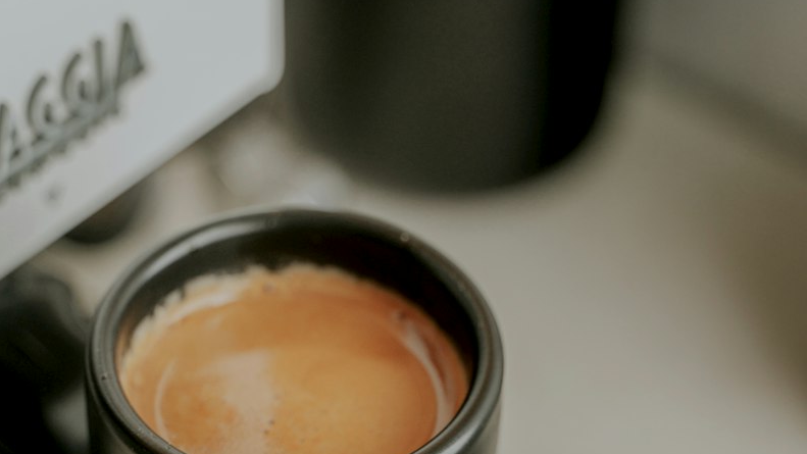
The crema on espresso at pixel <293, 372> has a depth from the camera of 47 centimetres.
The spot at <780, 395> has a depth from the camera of 64 centimetres.
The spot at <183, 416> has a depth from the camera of 46 centimetres.
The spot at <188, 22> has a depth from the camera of 49 centimetres.
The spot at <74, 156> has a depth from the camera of 49 centimetres.
